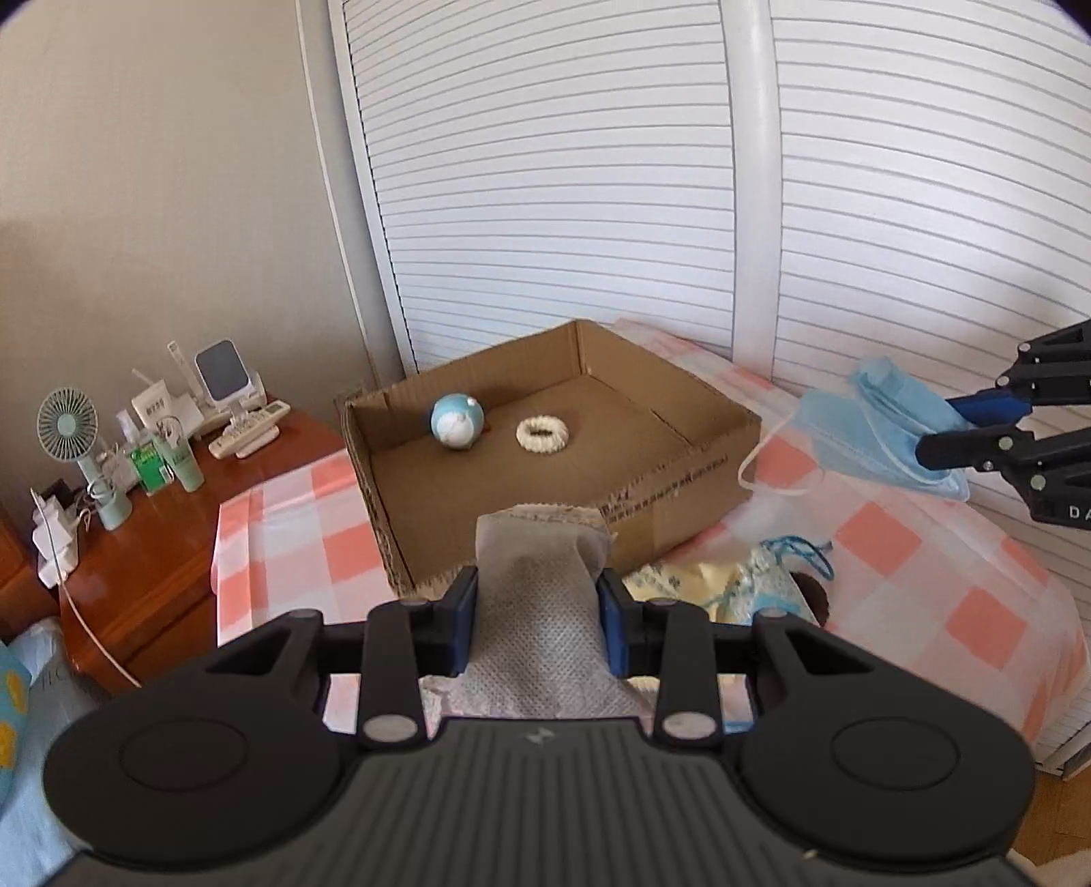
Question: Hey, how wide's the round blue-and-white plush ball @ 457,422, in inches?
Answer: 1.8 in.

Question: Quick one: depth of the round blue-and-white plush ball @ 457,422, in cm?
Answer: 41.8 cm.

